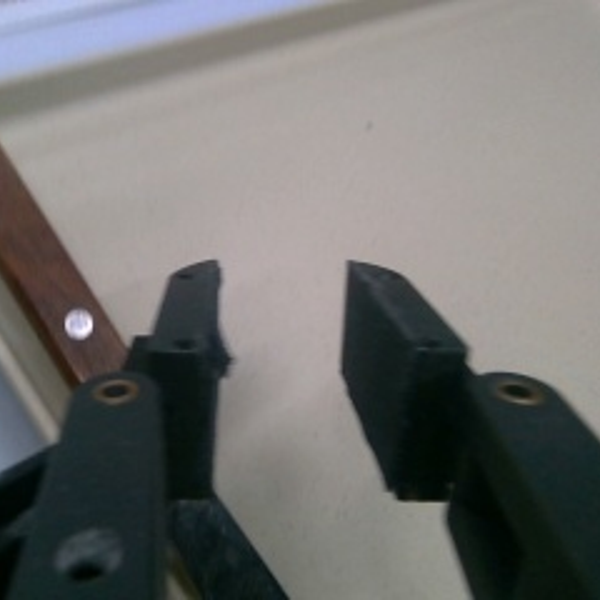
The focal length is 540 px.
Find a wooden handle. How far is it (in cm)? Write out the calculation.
Pixel: (63, 311)
Opposite edges: (1, 273), (58, 237)
Apparent size = √((58 - 1)² + (273 - 237)²) = 67 px
Actual size ≈ 1.4 cm
Distance from the camera = focal length × actual size / apparent size = 540 × 1.4 / 67 = 11.3 cm
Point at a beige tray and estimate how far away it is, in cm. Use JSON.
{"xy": [498, 146], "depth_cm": 20.6}
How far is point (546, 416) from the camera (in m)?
0.060
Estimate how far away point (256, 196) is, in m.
0.160
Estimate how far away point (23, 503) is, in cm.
6.5
